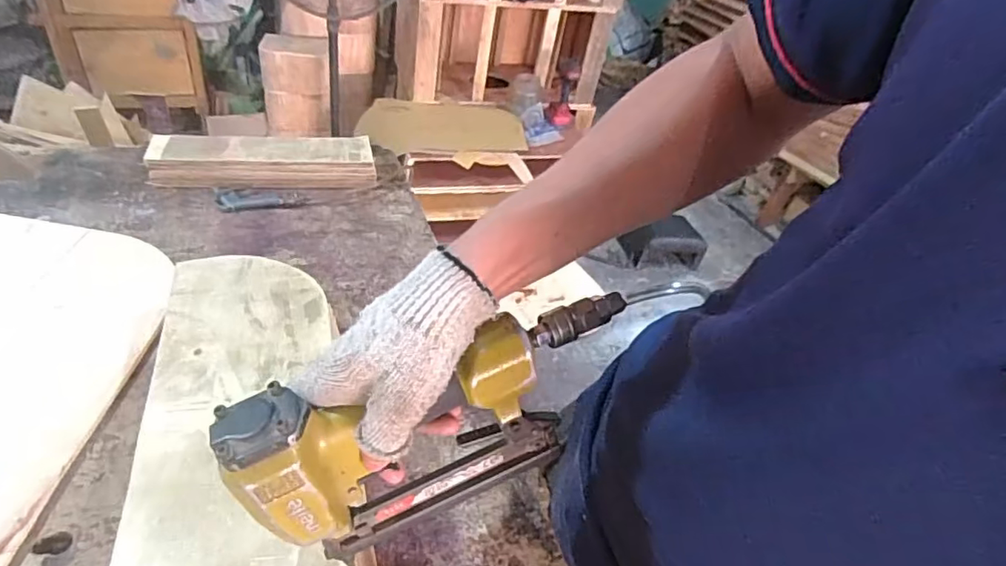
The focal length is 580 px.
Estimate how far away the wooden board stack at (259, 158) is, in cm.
106.1
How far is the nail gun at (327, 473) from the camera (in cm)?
41.5
